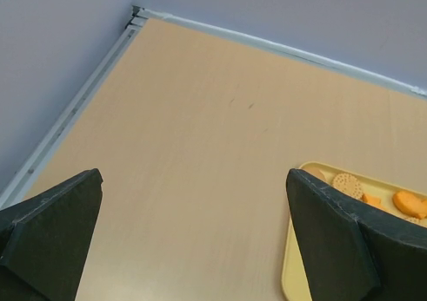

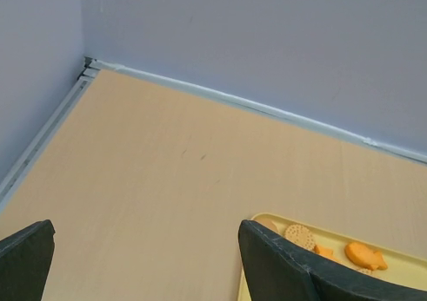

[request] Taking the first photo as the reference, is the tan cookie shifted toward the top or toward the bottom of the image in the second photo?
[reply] Toward the bottom.
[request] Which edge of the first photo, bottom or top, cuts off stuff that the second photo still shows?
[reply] Top.
